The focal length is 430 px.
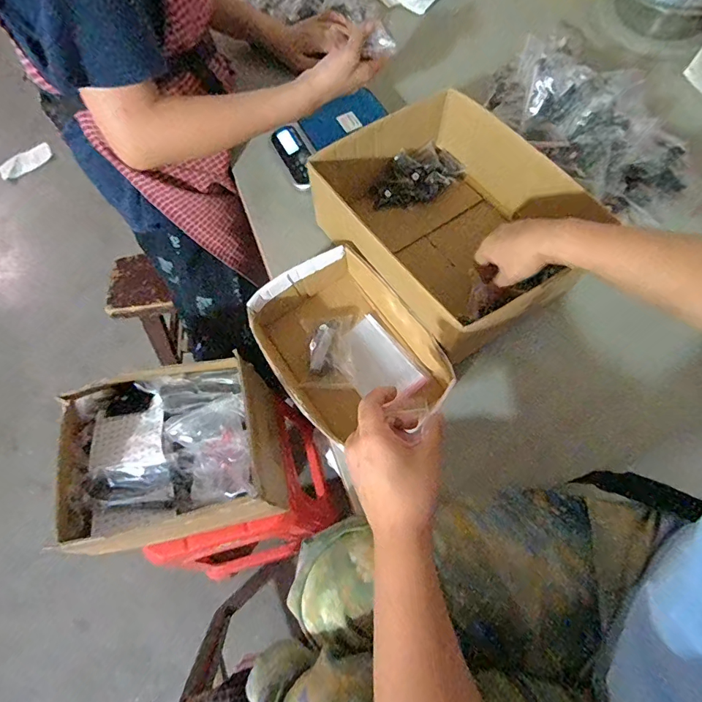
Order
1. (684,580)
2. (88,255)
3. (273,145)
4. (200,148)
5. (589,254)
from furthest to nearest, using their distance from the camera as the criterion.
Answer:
(88,255), (273,145), (200,148), (589,254), (684,580)

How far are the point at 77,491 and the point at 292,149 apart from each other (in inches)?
25.97

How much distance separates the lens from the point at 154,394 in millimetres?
749

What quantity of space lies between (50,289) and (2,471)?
786mm

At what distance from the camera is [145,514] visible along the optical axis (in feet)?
2.190

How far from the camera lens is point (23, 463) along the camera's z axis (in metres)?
1.670

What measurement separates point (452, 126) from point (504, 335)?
32.9cm

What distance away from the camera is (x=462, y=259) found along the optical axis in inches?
25.83

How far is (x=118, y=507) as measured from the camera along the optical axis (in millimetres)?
659

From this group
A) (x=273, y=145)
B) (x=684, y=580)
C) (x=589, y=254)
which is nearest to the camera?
(x=684, y=580)

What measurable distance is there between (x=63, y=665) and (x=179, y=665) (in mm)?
334

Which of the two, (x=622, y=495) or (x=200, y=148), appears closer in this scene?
(x=622, y=495)

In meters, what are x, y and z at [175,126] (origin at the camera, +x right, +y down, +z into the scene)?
(-0.225, -0.289, 0.558)

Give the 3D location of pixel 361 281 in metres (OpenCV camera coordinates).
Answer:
(0.015, -0.099, 0.621)

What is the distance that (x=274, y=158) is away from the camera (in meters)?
0.800

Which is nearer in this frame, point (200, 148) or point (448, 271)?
point (200, 148)

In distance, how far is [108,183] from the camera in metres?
0.763

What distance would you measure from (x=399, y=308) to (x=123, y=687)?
4.830ft

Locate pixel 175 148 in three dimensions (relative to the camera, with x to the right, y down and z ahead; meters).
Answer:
(-0.230, -0.267, 0.570)

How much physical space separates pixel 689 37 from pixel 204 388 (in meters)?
1.091

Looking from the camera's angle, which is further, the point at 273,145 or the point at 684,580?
the point at 273,145

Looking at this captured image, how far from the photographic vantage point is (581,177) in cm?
63.2

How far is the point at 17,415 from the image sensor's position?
5.676ft
